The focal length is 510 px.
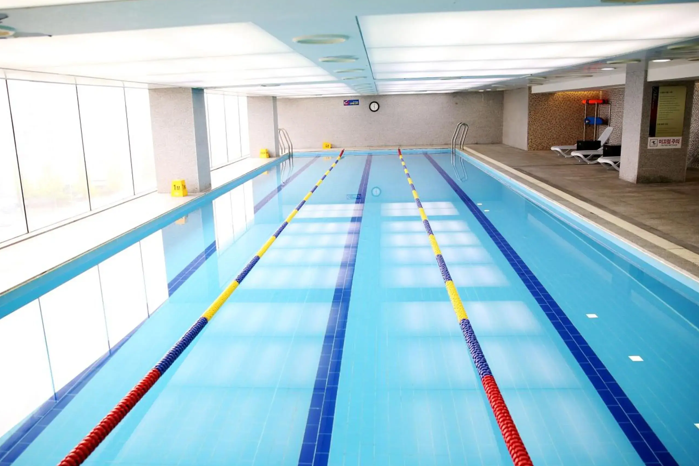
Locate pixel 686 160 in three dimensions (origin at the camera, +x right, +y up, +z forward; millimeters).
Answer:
(6556, 1415, 10143)

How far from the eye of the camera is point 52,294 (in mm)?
5446

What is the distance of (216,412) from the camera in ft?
11.1

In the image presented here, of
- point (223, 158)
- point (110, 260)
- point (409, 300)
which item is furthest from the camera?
point (223, 158)

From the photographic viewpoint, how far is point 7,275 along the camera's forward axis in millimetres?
5436

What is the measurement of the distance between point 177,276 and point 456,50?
424 centimetres

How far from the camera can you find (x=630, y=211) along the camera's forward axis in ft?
25.0

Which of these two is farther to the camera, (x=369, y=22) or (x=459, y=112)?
(x=459, y=112)

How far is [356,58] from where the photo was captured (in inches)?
252

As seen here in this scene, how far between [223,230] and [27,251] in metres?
2.78

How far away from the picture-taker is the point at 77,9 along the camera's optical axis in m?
2.85

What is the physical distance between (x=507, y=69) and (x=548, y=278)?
4620 mm

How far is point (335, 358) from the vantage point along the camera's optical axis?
13.3 ft

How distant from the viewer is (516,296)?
524 cm

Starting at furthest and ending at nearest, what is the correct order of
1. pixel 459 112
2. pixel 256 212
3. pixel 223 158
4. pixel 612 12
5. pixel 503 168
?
pixel 223 158 → pixel 459 112 → pixel 503 168 → pixel 256 212 → pixel 612 12

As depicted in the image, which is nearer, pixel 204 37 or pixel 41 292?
pixel 204 37

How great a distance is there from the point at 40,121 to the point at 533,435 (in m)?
45.1

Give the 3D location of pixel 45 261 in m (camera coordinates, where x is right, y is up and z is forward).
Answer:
(-3.64, -0.35, 5.92)

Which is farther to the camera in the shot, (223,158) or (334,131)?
(223,158)

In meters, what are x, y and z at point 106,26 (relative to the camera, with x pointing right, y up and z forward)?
(-1.68, 1.43, 3.42)

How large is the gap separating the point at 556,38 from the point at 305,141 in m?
17.4

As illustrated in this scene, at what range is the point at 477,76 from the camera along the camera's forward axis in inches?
417

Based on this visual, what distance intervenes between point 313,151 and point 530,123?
849cm
